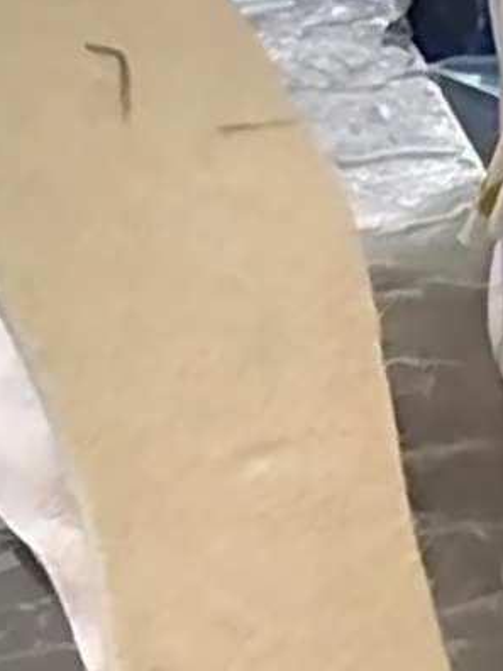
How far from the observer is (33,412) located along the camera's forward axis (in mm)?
345

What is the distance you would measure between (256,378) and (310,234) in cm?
4.7

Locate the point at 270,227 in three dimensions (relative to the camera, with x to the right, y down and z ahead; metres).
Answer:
(0.004, -0.026, 0.311)

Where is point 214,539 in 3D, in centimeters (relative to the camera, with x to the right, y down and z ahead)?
(-0.8, 4.1, 26.0)

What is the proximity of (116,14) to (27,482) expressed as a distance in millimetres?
119

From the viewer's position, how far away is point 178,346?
28.2cm

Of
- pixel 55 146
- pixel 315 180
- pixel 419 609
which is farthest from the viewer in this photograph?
pixel 315 180

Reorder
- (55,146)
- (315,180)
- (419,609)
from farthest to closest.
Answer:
(315,180)
(55,146)
(419,609)

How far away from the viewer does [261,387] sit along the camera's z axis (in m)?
0.28

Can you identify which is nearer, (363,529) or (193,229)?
(363,529)

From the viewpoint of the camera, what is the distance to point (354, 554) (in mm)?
268

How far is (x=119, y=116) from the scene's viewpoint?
304 mm

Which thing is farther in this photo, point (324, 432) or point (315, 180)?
point (315, 180)

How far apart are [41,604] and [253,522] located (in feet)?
0.26

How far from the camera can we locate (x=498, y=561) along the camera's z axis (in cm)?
32.8

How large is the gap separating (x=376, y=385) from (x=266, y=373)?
0.03 metres

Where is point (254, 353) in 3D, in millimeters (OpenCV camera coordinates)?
(1, 4, 289)

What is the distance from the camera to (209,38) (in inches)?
12.93

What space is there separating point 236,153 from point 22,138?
0.06m

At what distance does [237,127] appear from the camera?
0.32 m

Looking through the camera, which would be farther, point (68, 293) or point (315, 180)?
point (315, 180)

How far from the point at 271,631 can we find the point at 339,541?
1.05 inches

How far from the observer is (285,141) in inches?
12.82
